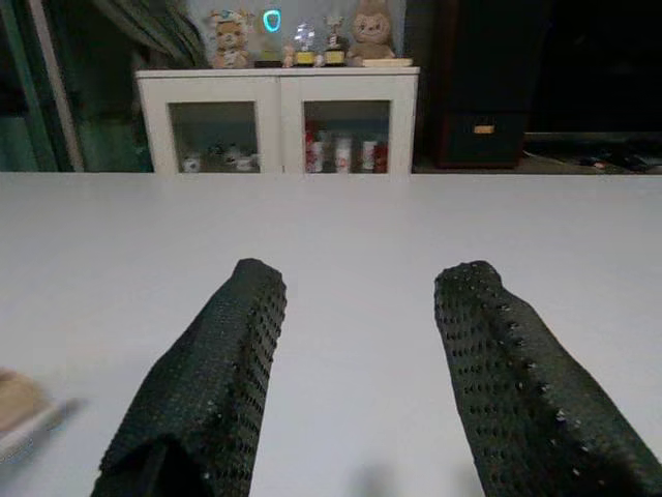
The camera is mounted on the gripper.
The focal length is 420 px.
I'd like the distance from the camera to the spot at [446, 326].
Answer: Somewhere near 10.0 cm.
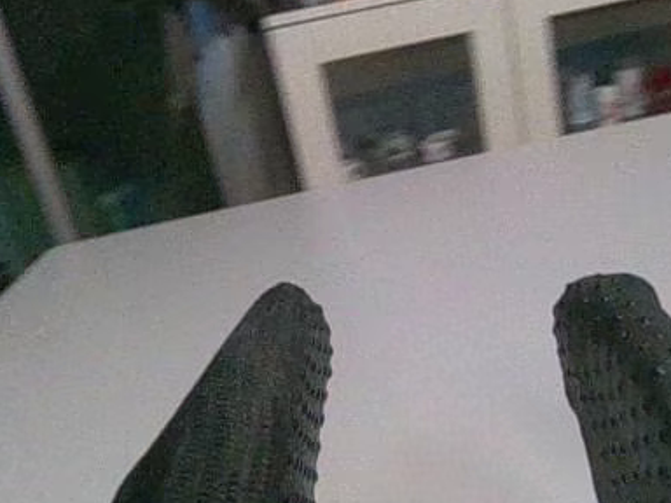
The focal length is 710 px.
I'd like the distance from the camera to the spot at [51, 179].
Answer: Somewhere near 123.4 cm.
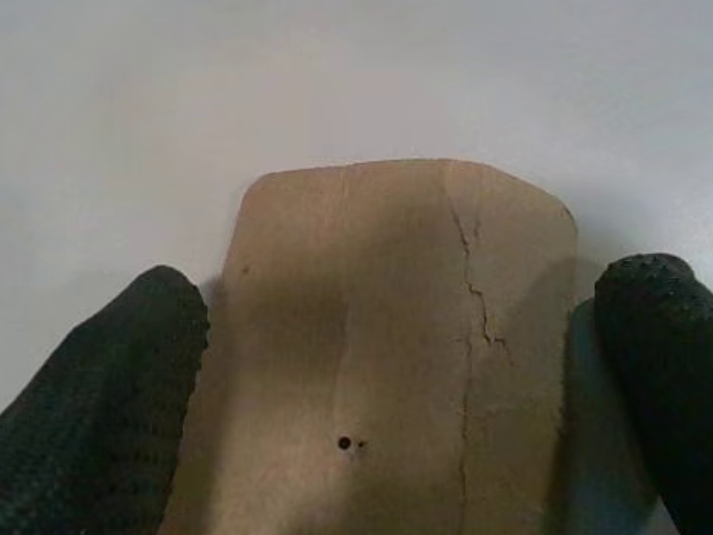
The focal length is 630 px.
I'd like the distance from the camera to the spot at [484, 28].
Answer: Somewhere near 13.2 cm.
